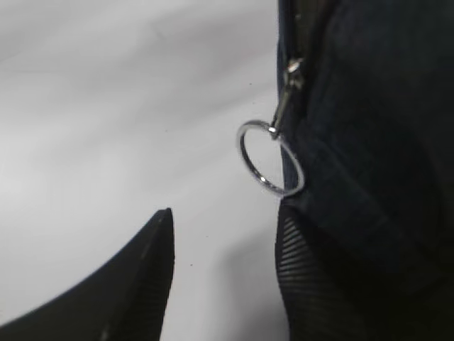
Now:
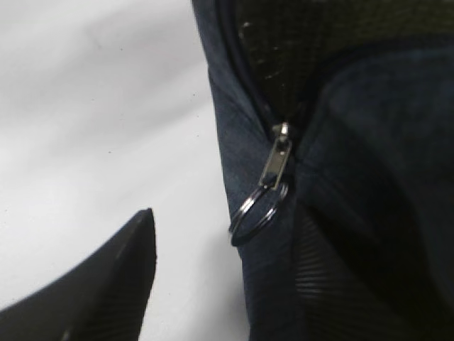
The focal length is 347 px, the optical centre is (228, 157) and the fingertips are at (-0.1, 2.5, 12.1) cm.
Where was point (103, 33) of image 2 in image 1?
[166, 29]
